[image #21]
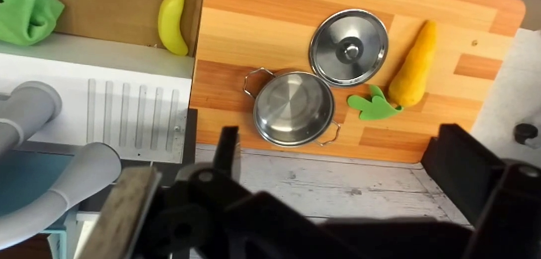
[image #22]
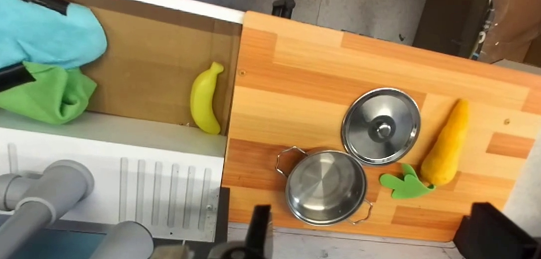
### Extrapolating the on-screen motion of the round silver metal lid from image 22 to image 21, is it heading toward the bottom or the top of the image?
The top.

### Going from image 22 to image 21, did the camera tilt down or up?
Down.

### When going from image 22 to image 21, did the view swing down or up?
Down.

